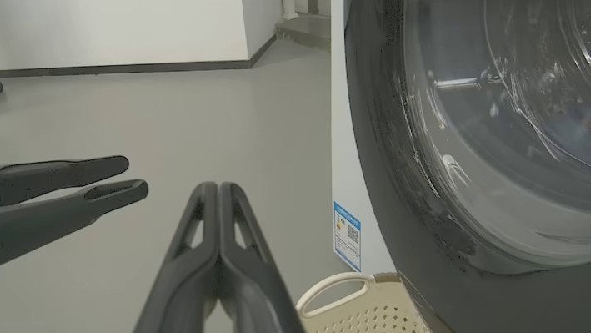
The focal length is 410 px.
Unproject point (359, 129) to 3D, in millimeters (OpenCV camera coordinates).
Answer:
(72, -43, 498)

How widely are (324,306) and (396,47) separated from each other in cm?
31.7

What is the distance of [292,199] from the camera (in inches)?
33.60

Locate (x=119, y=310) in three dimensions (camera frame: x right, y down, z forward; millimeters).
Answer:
(-273, 228, 621)

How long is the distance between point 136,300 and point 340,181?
37.4 cm

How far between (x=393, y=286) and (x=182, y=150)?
2.153 feet

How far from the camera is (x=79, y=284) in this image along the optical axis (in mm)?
657

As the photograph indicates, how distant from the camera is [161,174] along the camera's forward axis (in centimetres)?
93.2

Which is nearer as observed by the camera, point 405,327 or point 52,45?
point 405,327

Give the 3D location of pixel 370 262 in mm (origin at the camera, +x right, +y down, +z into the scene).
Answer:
(106, 140, 657)

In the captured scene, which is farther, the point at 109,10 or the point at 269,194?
the point at 109,10

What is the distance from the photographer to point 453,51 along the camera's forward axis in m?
0.408

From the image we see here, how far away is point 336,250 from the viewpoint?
730 millimetres

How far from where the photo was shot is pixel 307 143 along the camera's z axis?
1.037 m

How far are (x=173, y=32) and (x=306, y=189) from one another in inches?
40.63

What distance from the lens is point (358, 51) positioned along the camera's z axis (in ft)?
1.535

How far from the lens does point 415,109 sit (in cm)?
44.1

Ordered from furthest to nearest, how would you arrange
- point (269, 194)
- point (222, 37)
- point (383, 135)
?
point (222, 37) → point (269, 194) → point (383, 135)

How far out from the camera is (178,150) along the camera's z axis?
102.6 centimetres

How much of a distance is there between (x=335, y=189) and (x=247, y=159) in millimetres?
367

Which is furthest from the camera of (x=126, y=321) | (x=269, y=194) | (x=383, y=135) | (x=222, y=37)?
(x=222, y=37)

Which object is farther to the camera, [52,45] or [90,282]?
[52,45]

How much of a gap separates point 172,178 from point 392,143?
23.62 inches
